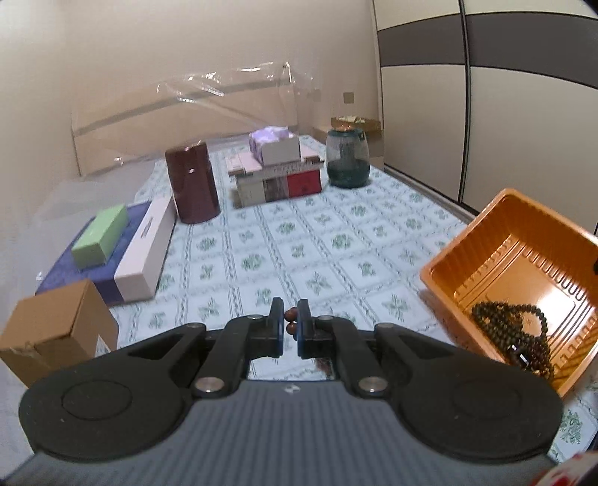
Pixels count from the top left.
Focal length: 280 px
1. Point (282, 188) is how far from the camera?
73.3 centimeters
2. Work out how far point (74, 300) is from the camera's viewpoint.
27.9 centimeters
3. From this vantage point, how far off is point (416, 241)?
51.1 centimeters
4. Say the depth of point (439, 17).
106.0 centimeters
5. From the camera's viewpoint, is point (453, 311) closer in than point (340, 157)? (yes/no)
yes
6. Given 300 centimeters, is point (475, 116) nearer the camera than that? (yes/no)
yes
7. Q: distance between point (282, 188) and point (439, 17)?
147.2 centimeters
